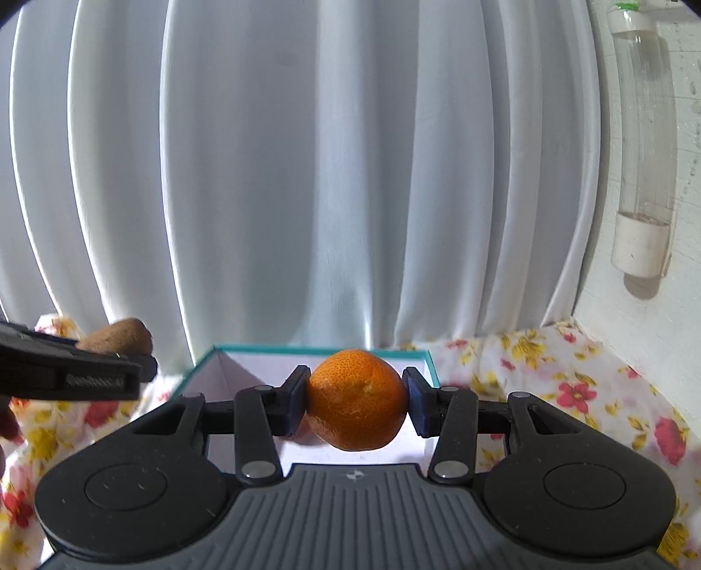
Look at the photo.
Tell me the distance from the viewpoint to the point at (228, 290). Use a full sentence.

Along the camera's viewing axis, the point at (228, 290) is 46.4 centimetres out.

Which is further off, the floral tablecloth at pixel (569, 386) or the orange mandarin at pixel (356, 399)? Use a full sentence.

Seen from the camera, of the floral tablecloth at pixel (569, 386) and the orange mandarin at pixel (356, 399) the further one is the floral tablecloth.

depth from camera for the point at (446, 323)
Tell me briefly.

The depth at the point at (446, 323) is 55.3 centimetres.

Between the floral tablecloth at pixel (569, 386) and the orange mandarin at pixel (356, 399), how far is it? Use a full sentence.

The distance separating the orange mandarin at pixel (356, 399) and the floral tablecloth at pixel (569, 386) is roughly 47.1 centimetres.

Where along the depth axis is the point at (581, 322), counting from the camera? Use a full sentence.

The z-distance from the camera to the point at (581, 322) is 55.9 centimetres.

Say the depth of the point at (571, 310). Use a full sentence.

The camera is separated from the point at (571, 310) by 58.0 centimetres.

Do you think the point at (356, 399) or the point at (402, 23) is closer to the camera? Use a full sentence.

For the point at (356, 399) versus the point at (402, 23), closer to the camera is the point at (356, 399).

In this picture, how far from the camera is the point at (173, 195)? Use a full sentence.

The estimated depth of the point at (173, 195) from the camera is 36.8 centimetres.

